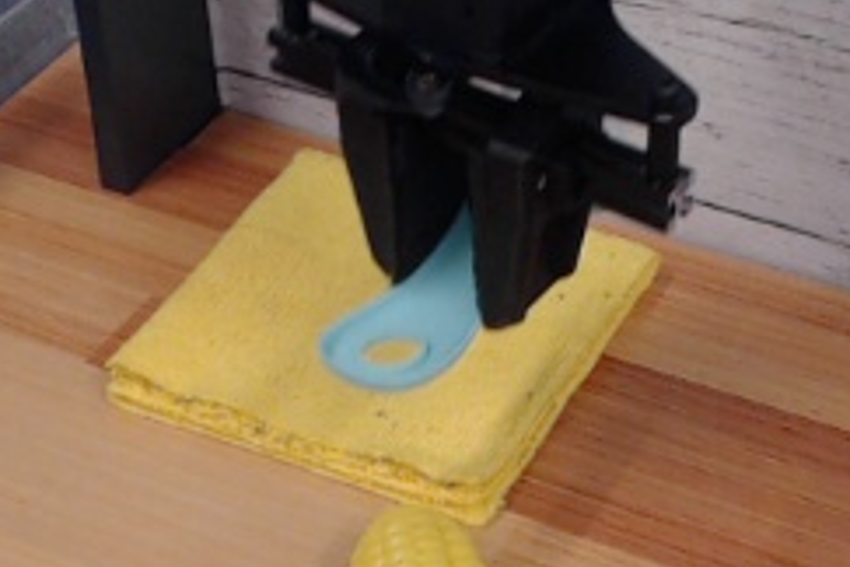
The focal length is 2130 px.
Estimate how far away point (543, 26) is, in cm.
42.0
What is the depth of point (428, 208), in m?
0.47
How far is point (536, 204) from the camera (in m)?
0.42
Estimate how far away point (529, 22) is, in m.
0.41
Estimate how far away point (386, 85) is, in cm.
43.8
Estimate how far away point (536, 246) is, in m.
0.43
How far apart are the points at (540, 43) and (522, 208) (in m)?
0.03
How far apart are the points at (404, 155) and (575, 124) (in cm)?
4.4
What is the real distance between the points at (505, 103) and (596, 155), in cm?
2.6
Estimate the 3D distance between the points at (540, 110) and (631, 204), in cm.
2.6
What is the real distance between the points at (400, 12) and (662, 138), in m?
0.06
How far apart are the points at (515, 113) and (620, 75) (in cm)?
3.0
